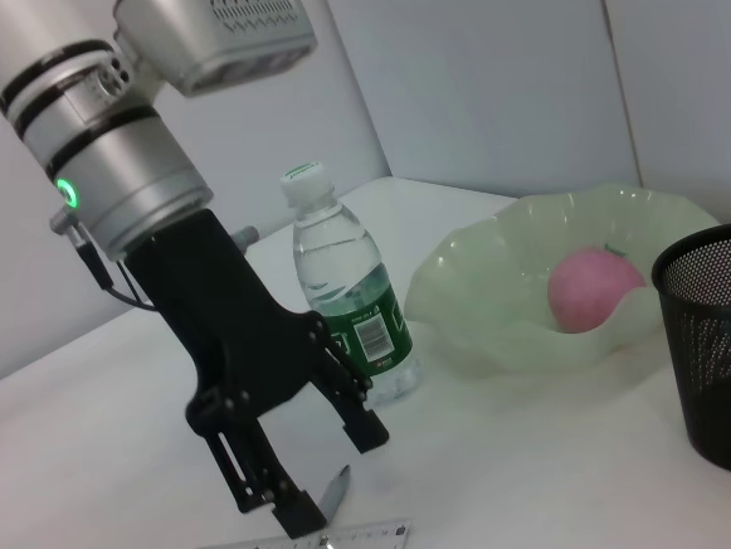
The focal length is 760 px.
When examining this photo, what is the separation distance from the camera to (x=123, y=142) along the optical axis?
33.3cm

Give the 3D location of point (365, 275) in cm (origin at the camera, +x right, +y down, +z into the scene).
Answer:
(0.0, 0.0, 51.4)

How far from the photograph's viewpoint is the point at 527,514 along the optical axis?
41.3cm

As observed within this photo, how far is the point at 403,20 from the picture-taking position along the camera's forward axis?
0.821 m

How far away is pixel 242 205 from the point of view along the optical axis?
0.944 meters

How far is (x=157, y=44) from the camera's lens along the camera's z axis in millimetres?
307

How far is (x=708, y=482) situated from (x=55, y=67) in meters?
0.366

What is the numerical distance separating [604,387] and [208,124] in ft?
1.926

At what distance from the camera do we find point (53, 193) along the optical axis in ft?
2.758

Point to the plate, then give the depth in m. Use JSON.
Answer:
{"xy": [515, 335], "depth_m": 0.473}

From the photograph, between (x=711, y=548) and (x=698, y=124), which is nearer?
(x=711, y=548)

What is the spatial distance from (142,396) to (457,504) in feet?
1.182

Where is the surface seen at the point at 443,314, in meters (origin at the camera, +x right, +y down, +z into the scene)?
(0.059, 0.030, 0.576)

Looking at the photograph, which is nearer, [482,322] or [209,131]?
[482,322]

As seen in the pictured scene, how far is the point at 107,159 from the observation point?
0.330 m

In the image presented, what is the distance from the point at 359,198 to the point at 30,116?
2.203ft

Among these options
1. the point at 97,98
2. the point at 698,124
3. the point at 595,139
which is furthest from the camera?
the point at 595,139

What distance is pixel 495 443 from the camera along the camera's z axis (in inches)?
18.60
